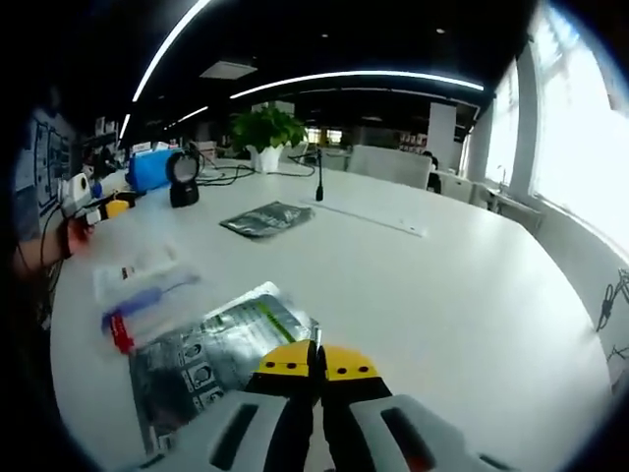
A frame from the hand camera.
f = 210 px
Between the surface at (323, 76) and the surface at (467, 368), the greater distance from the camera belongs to the surface at (323, 76).
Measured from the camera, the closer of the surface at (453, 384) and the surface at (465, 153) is the surface at (453, 384).
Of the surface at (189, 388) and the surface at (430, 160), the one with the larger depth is the surface at (430, 160).
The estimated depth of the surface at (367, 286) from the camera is 9in.
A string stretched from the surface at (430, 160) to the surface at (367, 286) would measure 37in.
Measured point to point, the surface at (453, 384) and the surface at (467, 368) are 1in apart.
